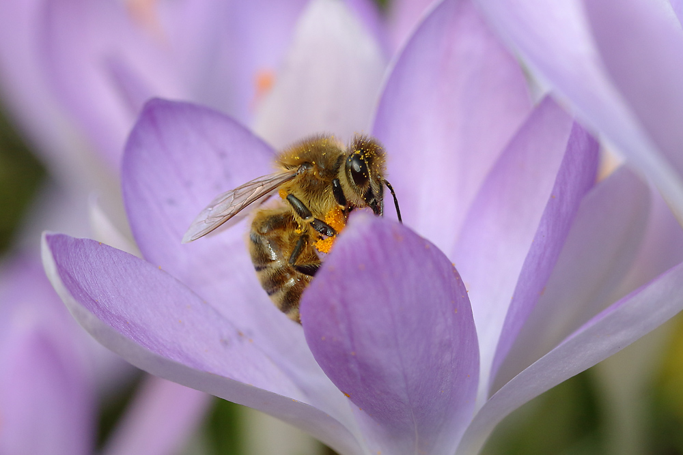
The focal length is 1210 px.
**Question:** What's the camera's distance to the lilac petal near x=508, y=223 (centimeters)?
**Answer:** Around 8.6 cm.

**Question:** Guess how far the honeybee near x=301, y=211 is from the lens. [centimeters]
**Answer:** Around 8.3 cm.

